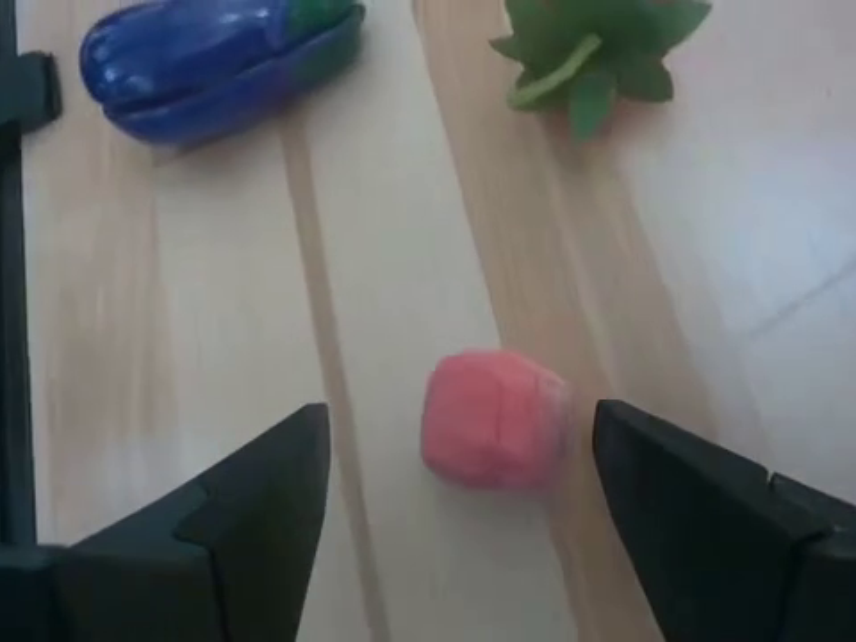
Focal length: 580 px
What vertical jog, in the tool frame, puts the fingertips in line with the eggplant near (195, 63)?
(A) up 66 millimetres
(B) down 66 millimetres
A
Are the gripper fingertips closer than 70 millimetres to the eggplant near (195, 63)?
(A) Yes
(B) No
B
